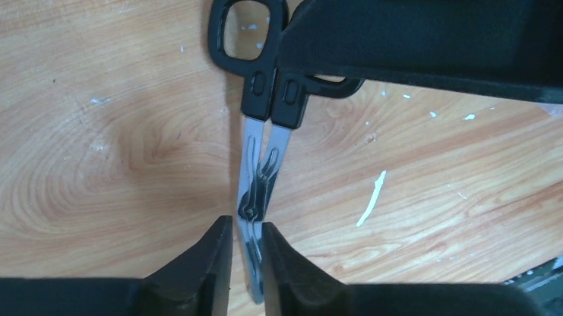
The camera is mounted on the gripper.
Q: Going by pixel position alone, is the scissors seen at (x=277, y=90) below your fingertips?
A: No.
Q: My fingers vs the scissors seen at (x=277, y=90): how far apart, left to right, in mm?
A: Right: 12 millimetres.
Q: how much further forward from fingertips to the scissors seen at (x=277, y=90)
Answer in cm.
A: About 3.1 centimetres.
